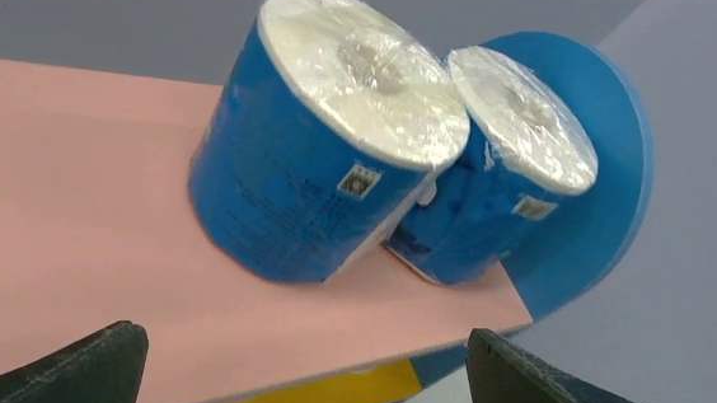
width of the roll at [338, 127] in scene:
0.102 m
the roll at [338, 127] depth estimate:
0.214 m
